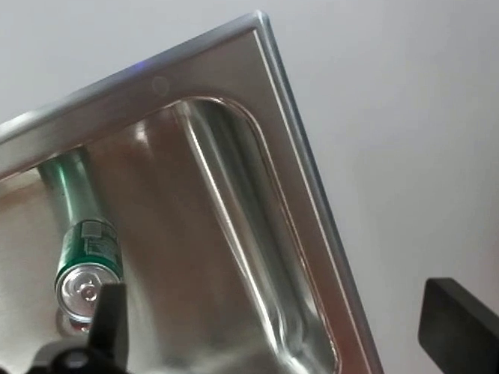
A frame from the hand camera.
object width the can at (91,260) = 5.2 cm
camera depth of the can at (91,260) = 43.6 cm
